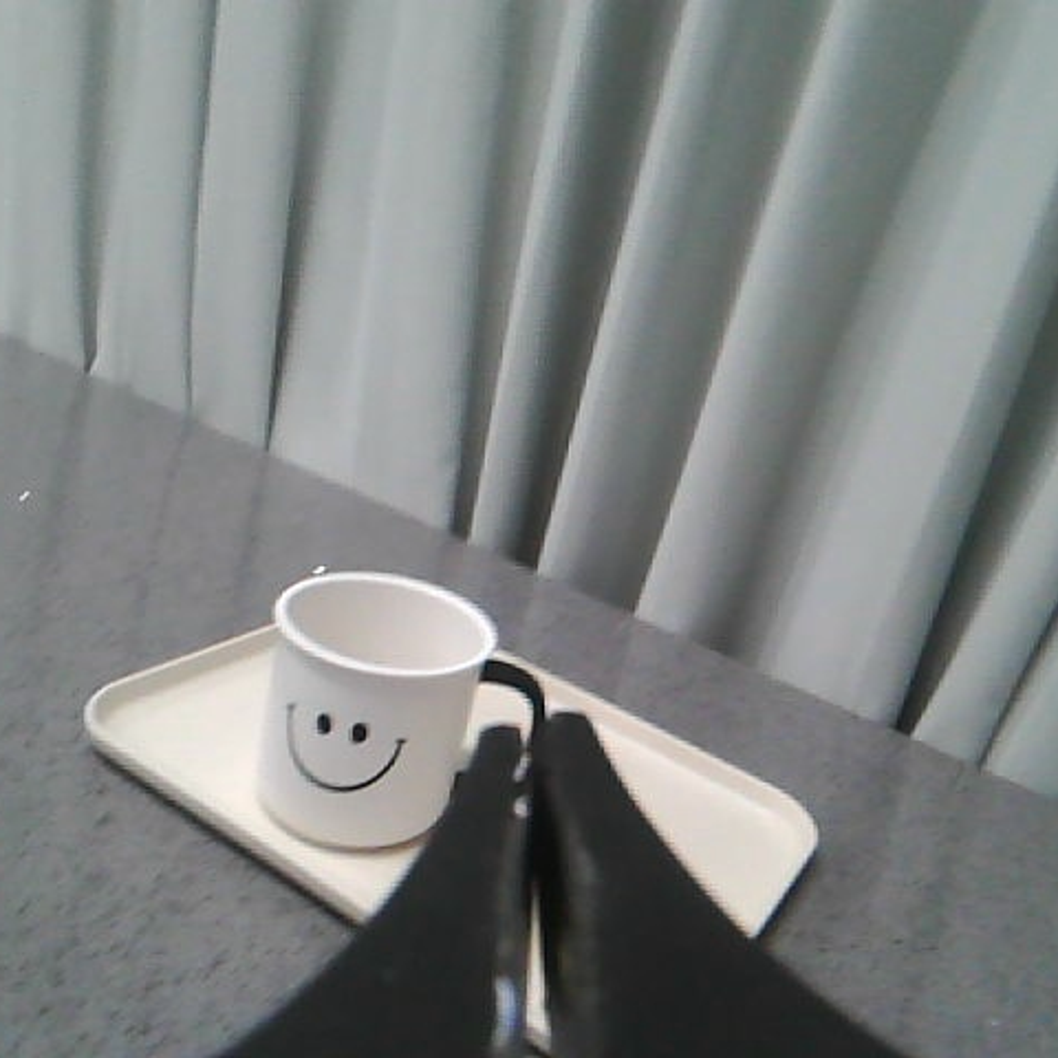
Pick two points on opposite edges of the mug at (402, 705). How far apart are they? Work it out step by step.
Physical size ≈ 11.9 cm
Opposite edges: (387, 845), (417, 580)
Apparent size = √((417 − 387)² + (845 − 580)²) = 267 px
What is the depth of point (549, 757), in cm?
10.2
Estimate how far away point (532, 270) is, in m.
0.752
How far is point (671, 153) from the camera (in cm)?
68.7
